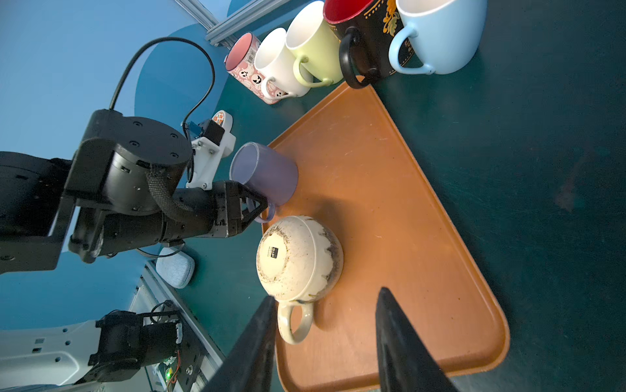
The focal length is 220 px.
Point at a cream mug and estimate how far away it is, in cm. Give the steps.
Position in the image: (298, 252)
Opposite edges: (256, 256), (325, 294)
Apparent size = √((325 - 256)² + (294 - 256)²) = 79 px
Real size ≈ 9.1 cm
Depth = focal length × real size / apparent size = 220 × 9.1 / 79 = 25.3 cm
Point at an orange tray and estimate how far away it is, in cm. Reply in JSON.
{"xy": [364, 189], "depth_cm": 30.8}
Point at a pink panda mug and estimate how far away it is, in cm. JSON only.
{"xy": [240, 59], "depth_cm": 42.4}
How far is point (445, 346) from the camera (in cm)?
20.8
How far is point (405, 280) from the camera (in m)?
0.244
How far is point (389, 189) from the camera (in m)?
0.286
